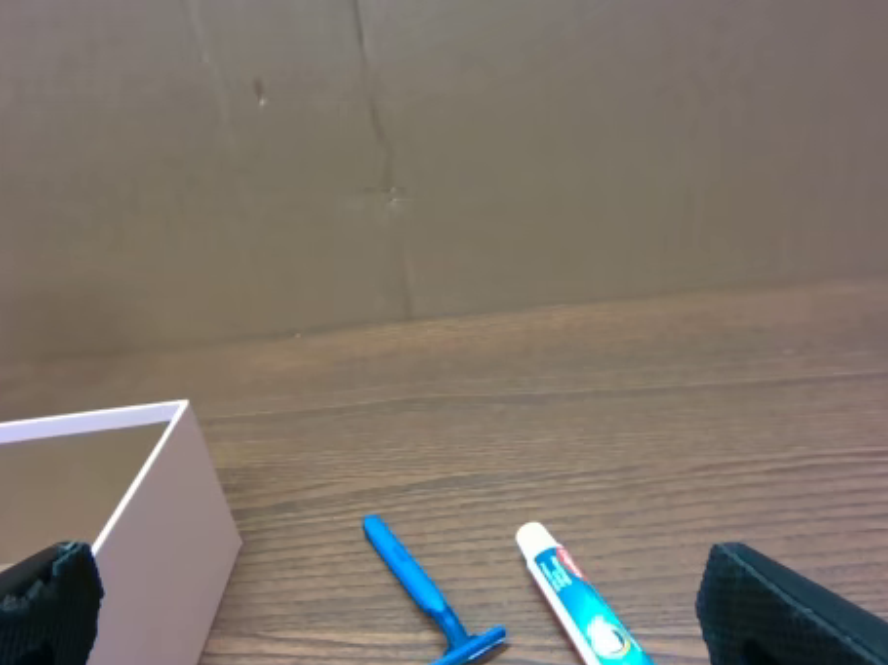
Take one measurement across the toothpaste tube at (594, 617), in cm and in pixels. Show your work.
Real span ≈ 2.1 cm
Edge pixels: (569, 637), (608, 607)
Apparent span = √((608 − 569)² + (637 − 607)²) = 49 px
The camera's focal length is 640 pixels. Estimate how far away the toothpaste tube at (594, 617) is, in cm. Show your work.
Distance = focal length × real span / apparent span = 640 × 2.1 / 49 = 27.4 cm
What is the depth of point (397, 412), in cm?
49.2
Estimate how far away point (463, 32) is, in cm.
51.9
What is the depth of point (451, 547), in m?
0.354
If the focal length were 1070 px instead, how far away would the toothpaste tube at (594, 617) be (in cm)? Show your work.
Distance = focal length × real span / apparent span = 1070 × 2.1 / 49 = 45.9 cm
